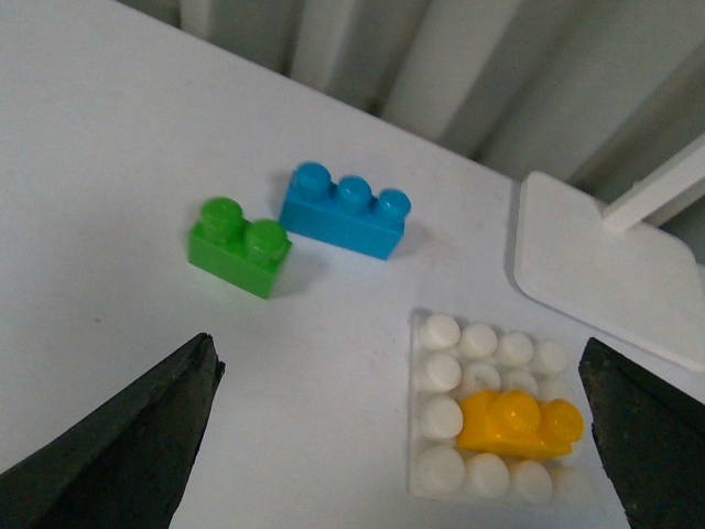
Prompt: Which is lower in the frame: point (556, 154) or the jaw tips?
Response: In the frame, the jaw tips appear lower than point (556, 154).

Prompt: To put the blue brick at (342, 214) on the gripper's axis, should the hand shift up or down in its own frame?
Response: To aim directly at the blue brick at (342, 214), the end effector must shift, in its own frame, down.

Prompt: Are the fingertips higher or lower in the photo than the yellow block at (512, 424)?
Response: In the photo, the fingertips appear higher than the yellow block at (512, 424).

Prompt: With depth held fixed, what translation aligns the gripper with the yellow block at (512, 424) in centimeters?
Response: The in-plane displacement between the gripper axis and the yellow block at (512, 424) amounts to 8.5 cm to the right and 14.1 cm down.

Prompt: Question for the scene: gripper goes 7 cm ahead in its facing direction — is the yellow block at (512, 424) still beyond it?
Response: Yes

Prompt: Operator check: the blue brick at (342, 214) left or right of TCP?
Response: For alignment with the blue brick at (342, 214), the direction of travel is left.

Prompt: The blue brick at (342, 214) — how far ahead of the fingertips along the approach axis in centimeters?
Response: Moving straight along its axis, the tool tip reaches the level of the blue brick at (342, 214) after 22.5 cm.

